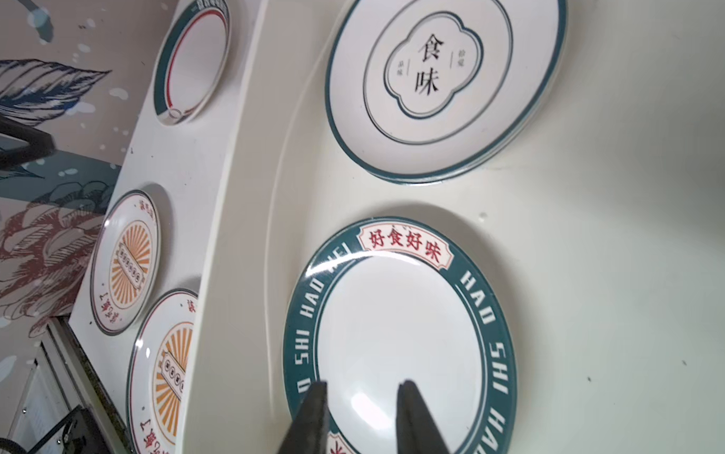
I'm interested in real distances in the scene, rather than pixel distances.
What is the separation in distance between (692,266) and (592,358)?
6.5 centimetres

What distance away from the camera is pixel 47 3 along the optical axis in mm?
486

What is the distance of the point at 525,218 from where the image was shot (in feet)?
0.728

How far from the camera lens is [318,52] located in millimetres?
300

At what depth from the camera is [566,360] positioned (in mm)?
203

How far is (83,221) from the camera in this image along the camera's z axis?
2.027ft

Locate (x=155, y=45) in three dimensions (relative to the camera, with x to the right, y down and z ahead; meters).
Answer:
(-0.366, -0.301, 0.602)

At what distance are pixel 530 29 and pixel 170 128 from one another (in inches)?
18.75

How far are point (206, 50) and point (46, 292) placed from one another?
486 millimetres

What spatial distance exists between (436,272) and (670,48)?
0.182 metres

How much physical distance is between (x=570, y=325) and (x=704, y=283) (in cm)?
6.3

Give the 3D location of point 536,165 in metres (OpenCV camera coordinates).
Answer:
(0.110, -0.037, 0.223)

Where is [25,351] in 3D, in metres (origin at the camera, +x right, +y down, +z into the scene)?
(-0.576, 0.197, 0.620)

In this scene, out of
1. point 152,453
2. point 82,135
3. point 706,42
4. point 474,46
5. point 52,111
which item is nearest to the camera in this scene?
point 706,42

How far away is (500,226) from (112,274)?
536mm

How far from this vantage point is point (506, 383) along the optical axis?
0.663ft

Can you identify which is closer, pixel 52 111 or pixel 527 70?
pixel 527 70

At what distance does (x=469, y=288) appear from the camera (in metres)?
0.222

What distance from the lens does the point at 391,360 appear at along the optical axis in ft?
0.842

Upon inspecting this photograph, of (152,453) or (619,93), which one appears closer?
(619,93)

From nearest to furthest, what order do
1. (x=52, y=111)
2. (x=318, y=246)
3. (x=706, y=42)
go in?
(x=706, y=42) < (x=318, y=246) < (x=52, y=111)

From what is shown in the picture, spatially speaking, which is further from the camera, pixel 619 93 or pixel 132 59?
pixel 132 59

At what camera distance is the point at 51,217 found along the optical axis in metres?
0.581
